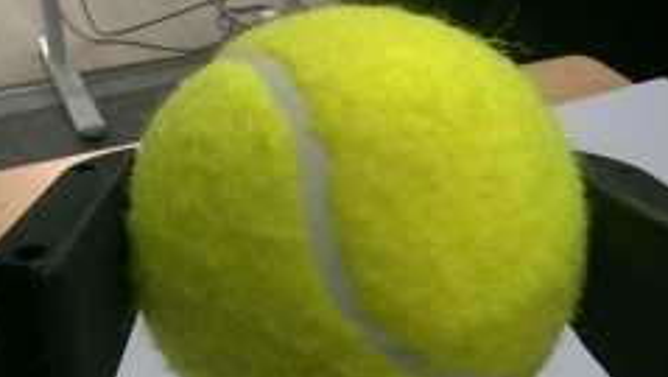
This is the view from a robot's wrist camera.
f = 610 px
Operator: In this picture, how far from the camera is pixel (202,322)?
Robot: 2.6 inches.
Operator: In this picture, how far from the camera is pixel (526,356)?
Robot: 2.7 inches.
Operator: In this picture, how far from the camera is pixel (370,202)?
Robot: 2.3 inches.
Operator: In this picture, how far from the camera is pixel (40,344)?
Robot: 2.8 inches.
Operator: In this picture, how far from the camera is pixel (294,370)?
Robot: 2.5 inches.
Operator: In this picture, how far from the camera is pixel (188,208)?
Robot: 2.6 inches.
